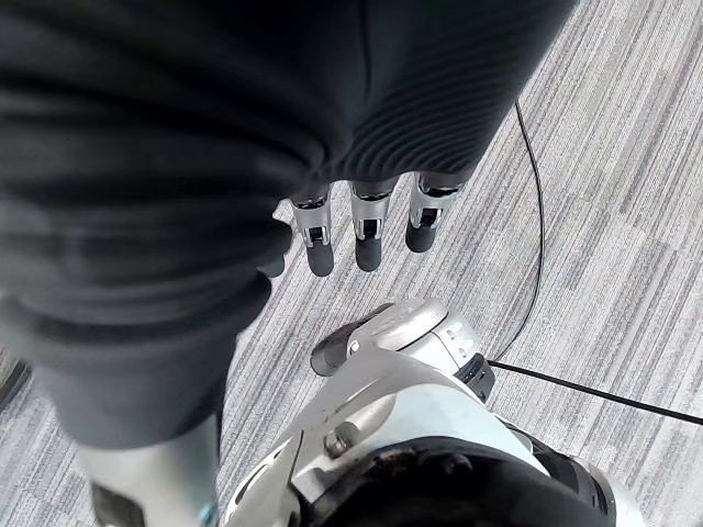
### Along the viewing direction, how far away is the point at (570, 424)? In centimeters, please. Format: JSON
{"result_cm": 62.5}

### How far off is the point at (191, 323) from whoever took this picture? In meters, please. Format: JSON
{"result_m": 0.067}

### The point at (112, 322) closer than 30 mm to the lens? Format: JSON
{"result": false}

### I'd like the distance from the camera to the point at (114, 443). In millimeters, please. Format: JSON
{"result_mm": 72}

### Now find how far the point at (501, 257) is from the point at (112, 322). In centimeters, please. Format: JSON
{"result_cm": 64.5}

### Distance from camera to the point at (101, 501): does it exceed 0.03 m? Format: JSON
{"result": true}

